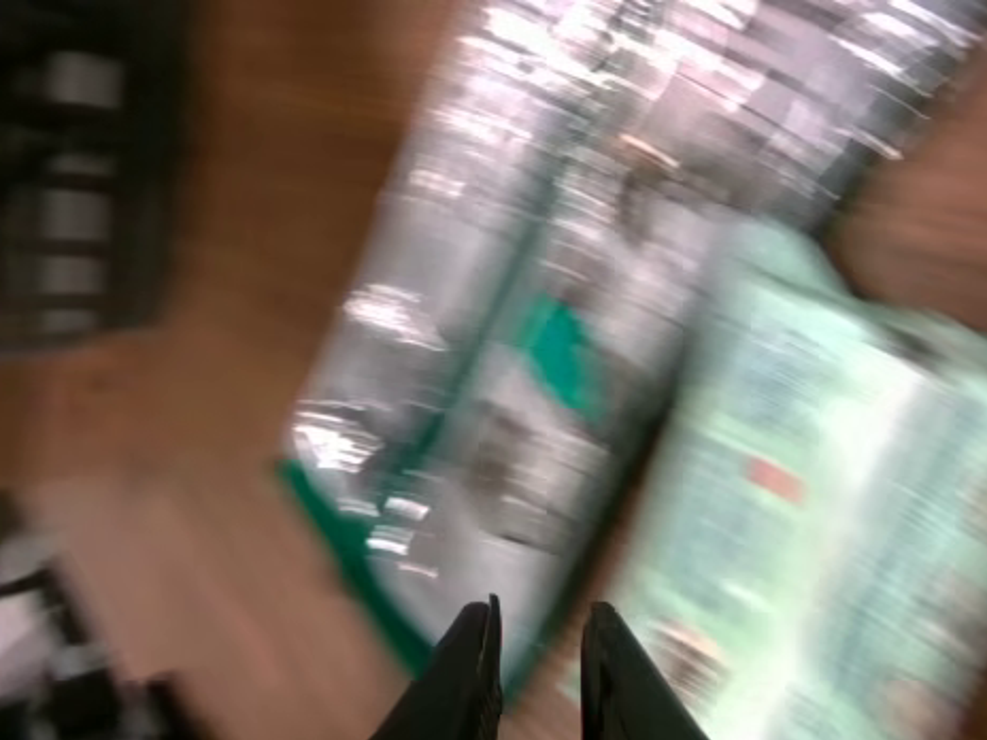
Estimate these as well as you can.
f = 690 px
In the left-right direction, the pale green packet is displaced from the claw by 7.0 cm to the right.
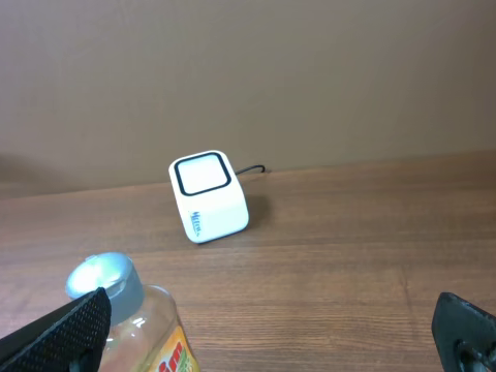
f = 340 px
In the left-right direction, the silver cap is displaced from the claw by 8.0 cm to the left.
